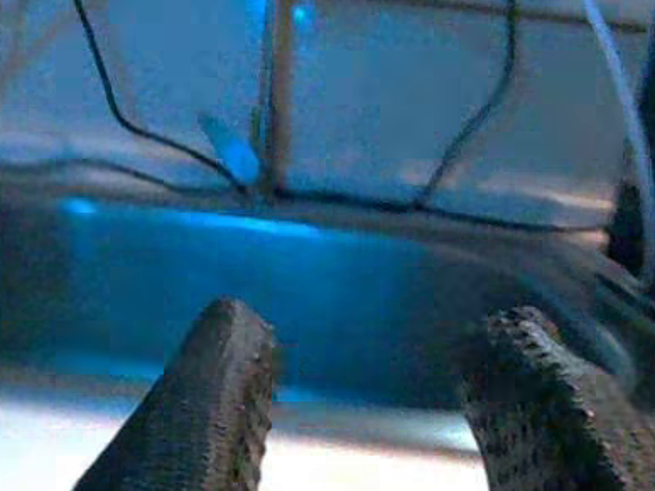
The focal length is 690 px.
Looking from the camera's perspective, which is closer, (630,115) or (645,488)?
(645,488)

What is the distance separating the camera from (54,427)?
0.198m

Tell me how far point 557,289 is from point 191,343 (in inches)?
17.19

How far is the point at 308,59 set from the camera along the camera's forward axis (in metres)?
0.647

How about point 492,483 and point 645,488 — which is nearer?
point 645,488

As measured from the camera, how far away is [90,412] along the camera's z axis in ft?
0.683

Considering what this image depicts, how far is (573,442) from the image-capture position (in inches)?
2.67

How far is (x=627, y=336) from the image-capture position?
39.0cm

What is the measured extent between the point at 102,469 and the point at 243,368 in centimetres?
2.2

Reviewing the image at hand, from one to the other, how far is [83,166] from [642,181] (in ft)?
1.672

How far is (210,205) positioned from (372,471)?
467 millimetres

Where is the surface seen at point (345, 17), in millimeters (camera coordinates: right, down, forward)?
(16, -208, 630)

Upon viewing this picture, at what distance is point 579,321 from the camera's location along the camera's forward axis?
16.53 inches

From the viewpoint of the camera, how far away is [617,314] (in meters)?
0.430

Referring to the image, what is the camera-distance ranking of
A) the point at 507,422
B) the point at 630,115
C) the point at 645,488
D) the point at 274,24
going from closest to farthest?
the point at 645,488, the point at 507,422, the point at 630,115, the point at 274,24

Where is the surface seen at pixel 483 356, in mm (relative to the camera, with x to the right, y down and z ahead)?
(22, 16, 95)

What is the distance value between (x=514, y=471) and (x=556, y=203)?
623 millimetres

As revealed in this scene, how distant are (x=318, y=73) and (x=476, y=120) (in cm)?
15.7

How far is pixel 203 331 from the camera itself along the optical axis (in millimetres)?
90

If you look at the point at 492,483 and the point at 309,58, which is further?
the point at 309,58

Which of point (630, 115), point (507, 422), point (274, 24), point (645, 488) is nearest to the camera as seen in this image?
point (645, 488)

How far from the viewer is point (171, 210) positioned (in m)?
0.603

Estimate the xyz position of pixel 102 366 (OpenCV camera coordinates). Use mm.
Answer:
(-205, 111, 606)
